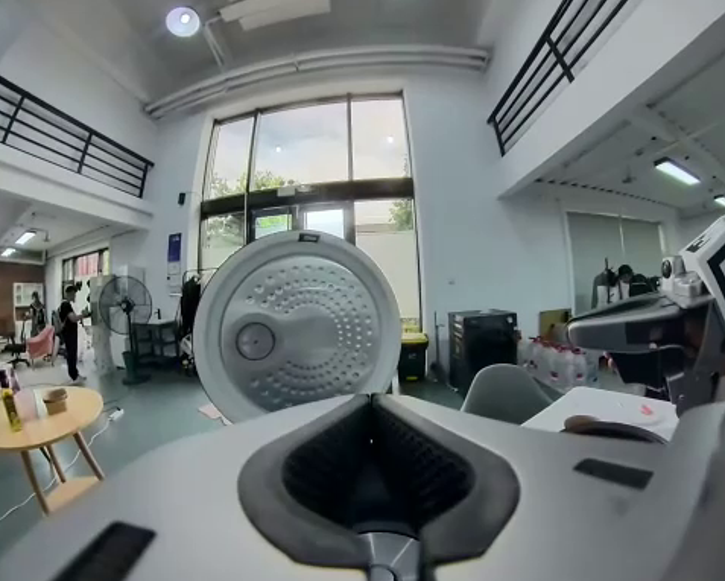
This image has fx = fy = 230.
Query: distance from camera to the lid seen at (295, 327)?
Result: About 0.9 ft.
Query: Which is at a greater distance from the camera, the surface at (517, 99) or the surface at (576, 184)?
Result: The surface at (576, 184).
Query: Need depth of the surface at (193, 174) from the camera.
Result: About 11.1 ft.
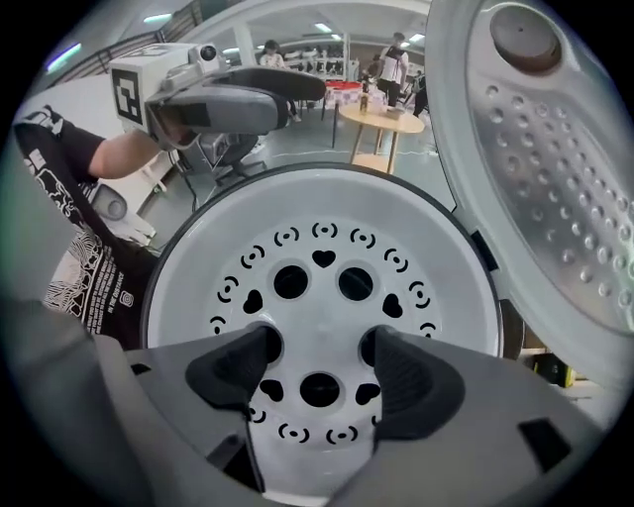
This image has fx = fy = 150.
Query: distance from camera to the surface at (336, 148)?
Result: About 6.1 ft.
Query: Which is at a greater distance from the camera, the surface at (309, 121) or the surface at (363, 151)?
Result: The surface at (309, 121).
Query: Need depth of the surface at (382, 125) from the camera.
Result: About 2.2 ft.
